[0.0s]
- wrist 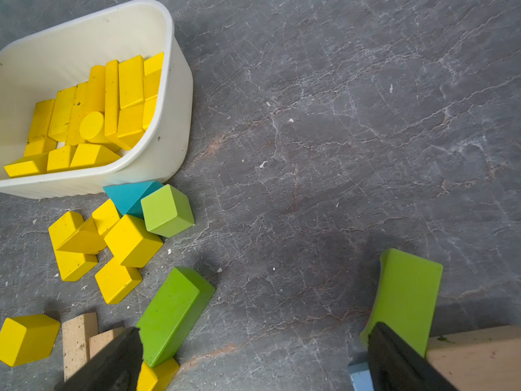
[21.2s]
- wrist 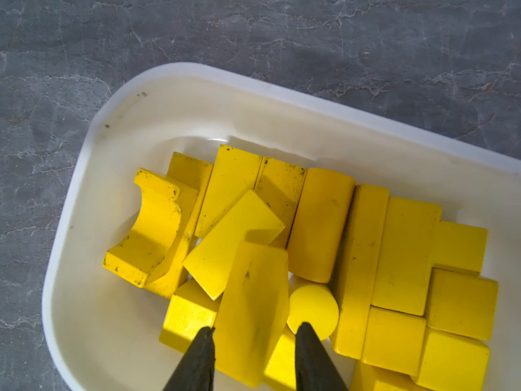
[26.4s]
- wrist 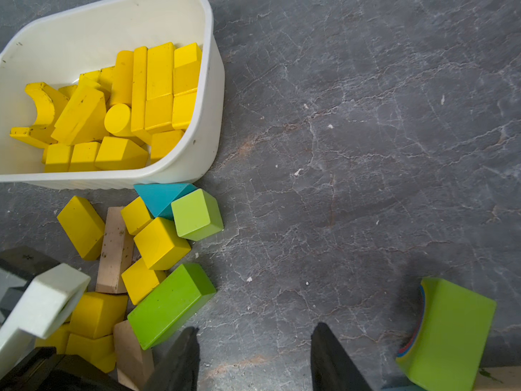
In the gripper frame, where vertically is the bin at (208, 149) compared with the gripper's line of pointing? Looks like 38 millimetres up.
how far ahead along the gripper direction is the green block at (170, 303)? About 72 millimetres.
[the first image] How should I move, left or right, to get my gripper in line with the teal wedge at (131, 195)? For the teal wedge at (131, 195), it's left.
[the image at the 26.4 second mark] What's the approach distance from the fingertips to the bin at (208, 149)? 144 millimetres.
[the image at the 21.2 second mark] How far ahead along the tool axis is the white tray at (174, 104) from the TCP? Approx. 86 millimetres.
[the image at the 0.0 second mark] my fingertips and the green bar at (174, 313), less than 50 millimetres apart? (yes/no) no
